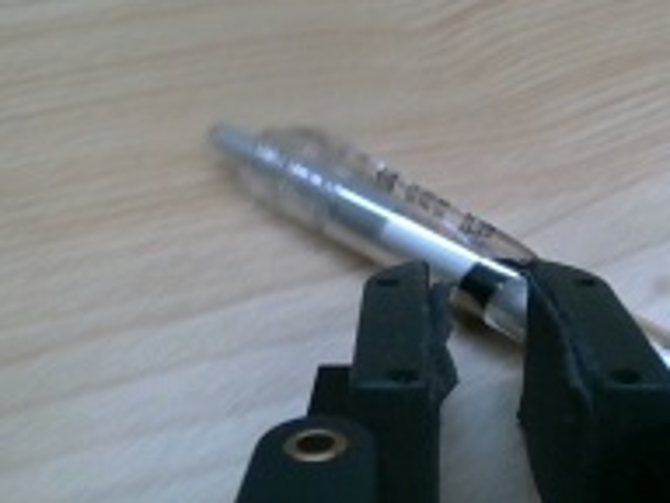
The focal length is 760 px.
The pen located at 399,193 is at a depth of 112 millimetres.
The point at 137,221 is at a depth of 135 millimetres.
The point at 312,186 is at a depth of 120 millimetres.
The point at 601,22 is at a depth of 149 millimetres.
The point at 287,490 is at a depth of 63 millimetres.
